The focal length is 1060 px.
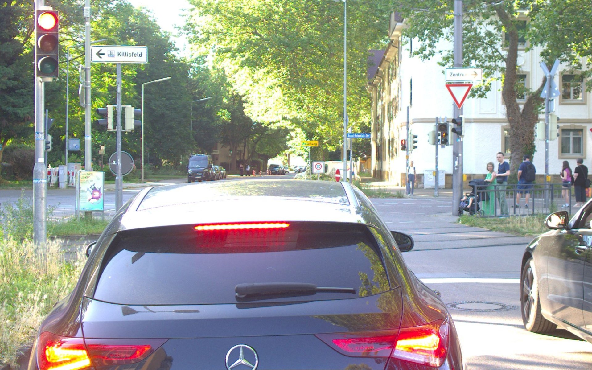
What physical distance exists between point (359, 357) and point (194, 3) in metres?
63.6

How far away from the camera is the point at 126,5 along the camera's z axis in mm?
66141

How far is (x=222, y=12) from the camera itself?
212ft

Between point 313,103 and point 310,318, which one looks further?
point 313,103

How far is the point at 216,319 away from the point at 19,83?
56.8m

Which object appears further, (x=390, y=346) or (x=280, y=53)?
(x=280, y=53)

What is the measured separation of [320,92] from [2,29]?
64.2 feet

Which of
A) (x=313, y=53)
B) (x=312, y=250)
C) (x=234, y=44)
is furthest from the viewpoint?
(x=234, y=44)

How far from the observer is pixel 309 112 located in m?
68.7

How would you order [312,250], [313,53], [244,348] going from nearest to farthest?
[244,348], [312,250], [313,53]

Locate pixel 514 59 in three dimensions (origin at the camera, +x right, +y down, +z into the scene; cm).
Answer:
(983, -537, 4705)

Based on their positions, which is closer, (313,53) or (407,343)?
(407,343)

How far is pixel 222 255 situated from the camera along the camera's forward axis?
4.11m

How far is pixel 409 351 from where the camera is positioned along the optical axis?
367 centimetres

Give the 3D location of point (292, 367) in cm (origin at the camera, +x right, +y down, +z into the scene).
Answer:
(0, 64, 365)

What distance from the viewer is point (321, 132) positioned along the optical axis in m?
67.5

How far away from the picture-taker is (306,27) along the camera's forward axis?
65.1 meters

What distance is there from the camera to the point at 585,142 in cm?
5870

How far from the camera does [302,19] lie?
201 feet

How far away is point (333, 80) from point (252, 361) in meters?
62.0

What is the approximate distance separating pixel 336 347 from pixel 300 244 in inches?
20.9

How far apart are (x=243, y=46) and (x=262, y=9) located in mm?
10077

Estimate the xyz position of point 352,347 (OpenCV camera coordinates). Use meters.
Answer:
(0.20, 0.57, 3.66)
